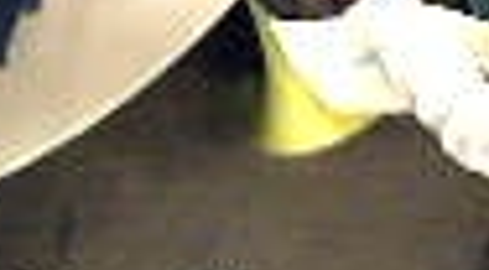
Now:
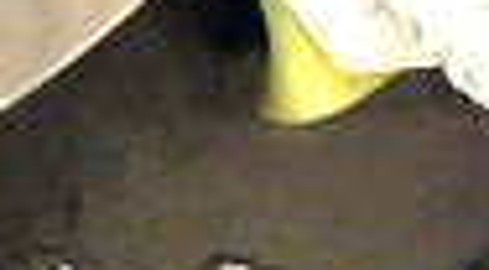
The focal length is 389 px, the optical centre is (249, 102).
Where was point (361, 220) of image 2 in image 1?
[347, 246]
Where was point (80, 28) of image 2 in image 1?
[114, 90]
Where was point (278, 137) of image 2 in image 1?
[268, 167]
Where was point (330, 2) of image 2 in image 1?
[326, 51]
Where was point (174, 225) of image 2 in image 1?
[163, 248]
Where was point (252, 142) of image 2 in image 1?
[242, 171]
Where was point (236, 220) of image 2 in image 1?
[225, 244]
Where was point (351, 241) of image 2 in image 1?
[336, 266]
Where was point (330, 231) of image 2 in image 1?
[316, 255]
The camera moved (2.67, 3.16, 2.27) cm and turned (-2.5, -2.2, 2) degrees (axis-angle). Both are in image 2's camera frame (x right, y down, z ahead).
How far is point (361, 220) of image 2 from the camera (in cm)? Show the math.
Same point in image 1: (347, 246)
Lens distortion: too large to triangulate
Depth ≈ 152.8 cm
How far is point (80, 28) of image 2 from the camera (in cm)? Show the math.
Same point in image 1: (114, 90)
Lens distortion: too large to triangulate
Depth ≈ 24.0 cm
